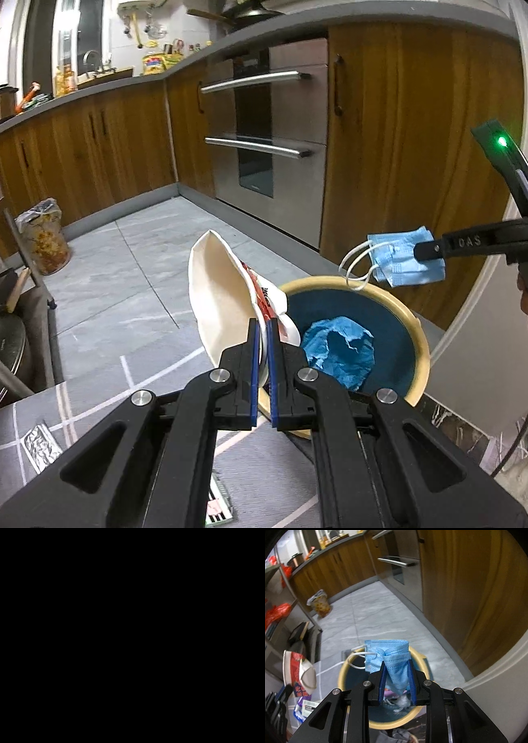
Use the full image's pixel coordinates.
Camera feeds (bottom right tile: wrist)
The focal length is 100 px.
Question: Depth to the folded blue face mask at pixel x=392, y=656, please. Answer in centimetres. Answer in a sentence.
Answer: The distance from the camera to the folded blue face mask at pixel x=392, y=656 is 10.9 cm.

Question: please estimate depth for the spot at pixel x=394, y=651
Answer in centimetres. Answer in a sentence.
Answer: Measured from the camera, the spot at pixel x=394, y=651 is 11.4 cm away.

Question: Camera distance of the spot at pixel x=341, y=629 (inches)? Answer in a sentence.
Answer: Measured from the camera, the spot at pixel x=341, y=629 is 32.4 in away.

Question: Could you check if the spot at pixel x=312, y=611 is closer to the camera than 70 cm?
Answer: nope

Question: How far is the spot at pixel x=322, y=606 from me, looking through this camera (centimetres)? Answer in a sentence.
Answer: The spot at pixel x=322, y=606 has a depth from the camera of 95.9 cm.

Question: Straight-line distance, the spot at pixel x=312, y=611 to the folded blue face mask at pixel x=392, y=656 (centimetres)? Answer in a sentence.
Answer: The folded blue face mask at pixel x=392, y=656 lies at a distance from the spot at pixel x=312, y=611 of about 170.2 cm.

